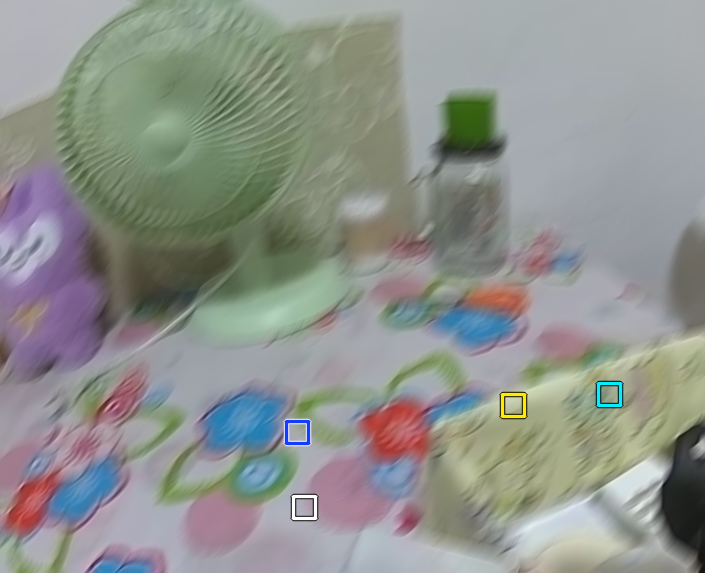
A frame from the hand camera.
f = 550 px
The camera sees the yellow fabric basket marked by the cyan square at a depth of 10.0 inches.
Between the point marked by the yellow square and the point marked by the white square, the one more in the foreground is the point marked by the yellow square.
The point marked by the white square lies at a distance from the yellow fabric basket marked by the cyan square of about 7.6 inches.
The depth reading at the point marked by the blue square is 15.3 inches.
